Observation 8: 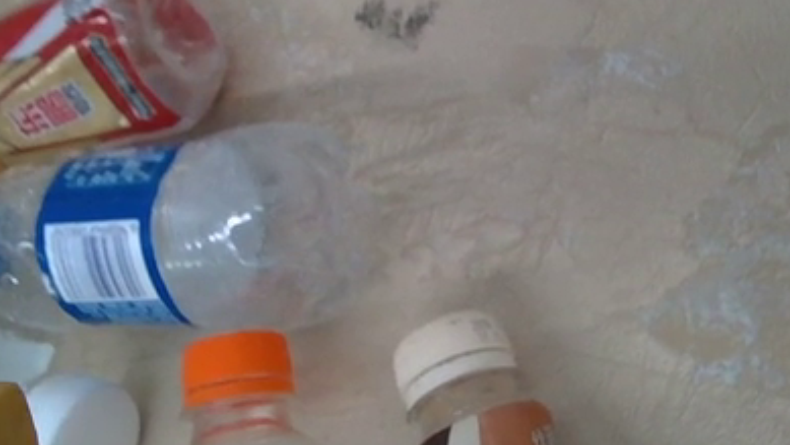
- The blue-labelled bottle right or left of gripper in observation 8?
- Left.
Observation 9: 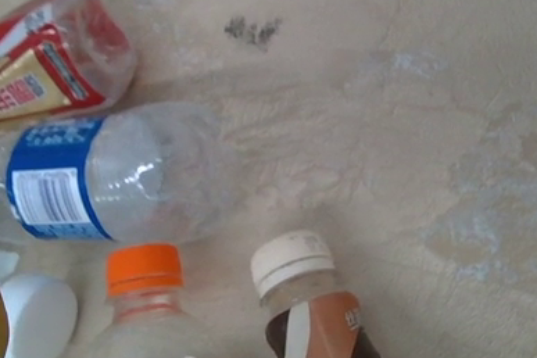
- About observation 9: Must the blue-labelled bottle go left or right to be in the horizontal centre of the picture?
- Right.
